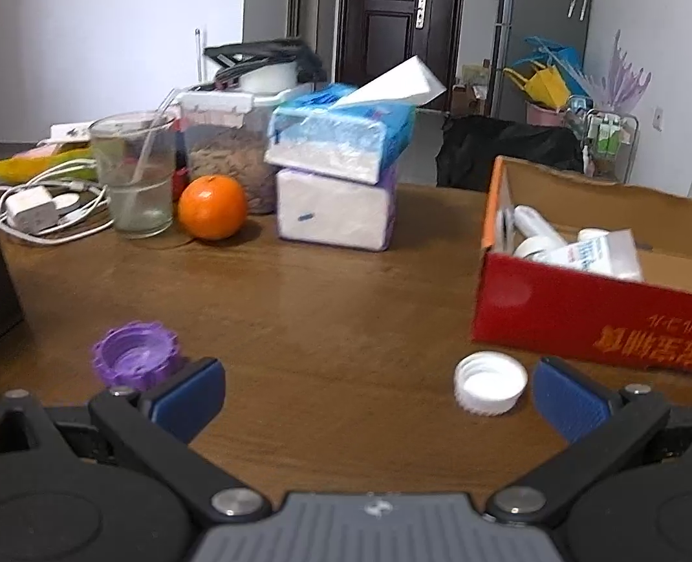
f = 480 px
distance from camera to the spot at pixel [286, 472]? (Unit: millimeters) Approximately 234 mm.
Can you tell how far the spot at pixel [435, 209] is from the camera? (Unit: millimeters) Approximately 531 mm.
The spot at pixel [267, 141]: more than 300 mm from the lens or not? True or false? True.
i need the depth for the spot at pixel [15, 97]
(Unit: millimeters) Approximately 2819 mm.
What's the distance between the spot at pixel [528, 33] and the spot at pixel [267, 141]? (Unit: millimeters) Approximately 2785 mm.
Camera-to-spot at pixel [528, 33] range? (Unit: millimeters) Approximately 2552 mm.
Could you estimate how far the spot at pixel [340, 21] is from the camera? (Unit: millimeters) Approximately 4279 mm.
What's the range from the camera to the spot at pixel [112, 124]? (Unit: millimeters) Approximately 410 mm.
